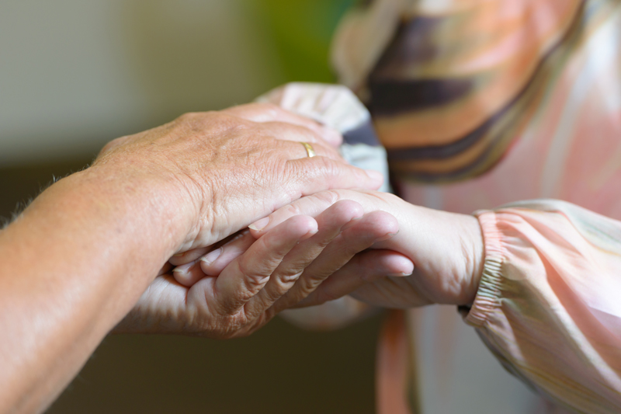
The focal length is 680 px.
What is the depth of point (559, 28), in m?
0.509
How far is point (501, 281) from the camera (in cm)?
41.2
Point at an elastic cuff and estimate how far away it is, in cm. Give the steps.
Position in the image: (489, 271)
Edge pixels: (481, 325), (494, 212)
Apparent size = sqrt((494 - 481)**2 + (325 - 212)**2) = 114 px
Physical size ~ 7.0 cm
Depth = focal length * physical size / apparent size = 680 * 7.0 / 114 = 41.8 cm
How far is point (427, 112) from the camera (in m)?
0.557
